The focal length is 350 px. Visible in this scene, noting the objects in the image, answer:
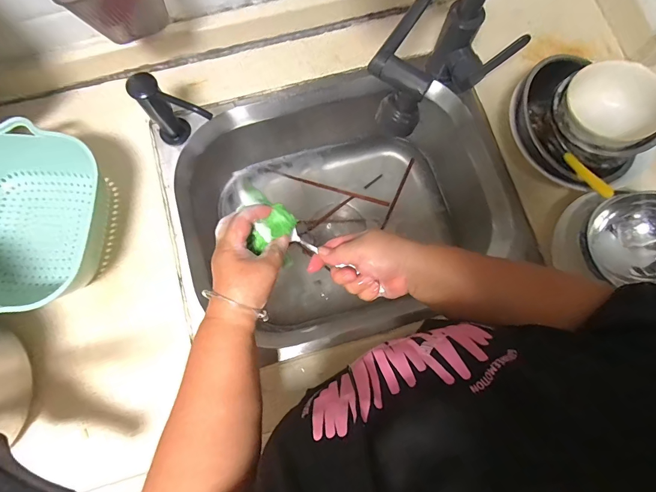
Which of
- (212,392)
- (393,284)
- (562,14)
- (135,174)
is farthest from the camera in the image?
(562,14)

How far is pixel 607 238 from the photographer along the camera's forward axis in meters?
0.47

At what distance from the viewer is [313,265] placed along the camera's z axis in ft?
1.33

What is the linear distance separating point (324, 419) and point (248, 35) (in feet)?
1.85

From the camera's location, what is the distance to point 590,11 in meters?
0.62

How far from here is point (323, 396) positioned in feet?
0.89

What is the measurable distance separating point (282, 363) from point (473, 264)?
10.72 inches

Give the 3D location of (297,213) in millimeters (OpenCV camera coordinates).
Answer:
(-61, -65, 704)

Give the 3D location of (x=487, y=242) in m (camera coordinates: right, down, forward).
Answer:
(0.244, -0.005, 0.535)

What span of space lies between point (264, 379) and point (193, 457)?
0.17m

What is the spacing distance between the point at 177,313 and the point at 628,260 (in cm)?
60.4

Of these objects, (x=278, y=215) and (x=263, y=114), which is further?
(x=263, y=114)

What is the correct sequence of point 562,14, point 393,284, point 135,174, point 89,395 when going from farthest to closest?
point 562,14 > point 135,174 > point 89,395 > point 393,284

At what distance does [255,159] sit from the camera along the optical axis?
653 mm

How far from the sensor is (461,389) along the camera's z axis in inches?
9.26

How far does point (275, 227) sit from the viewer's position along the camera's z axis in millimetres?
385

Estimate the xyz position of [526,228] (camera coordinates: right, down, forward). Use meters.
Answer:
(0.289, -0.025, 0.509)

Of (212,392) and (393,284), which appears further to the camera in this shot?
(393,284)

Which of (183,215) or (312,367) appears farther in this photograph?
(183,215)

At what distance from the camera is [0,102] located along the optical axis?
539 millimetres

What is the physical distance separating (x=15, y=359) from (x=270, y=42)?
0.57m

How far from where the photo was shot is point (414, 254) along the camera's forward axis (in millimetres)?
363

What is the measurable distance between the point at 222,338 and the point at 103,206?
0.31 metres
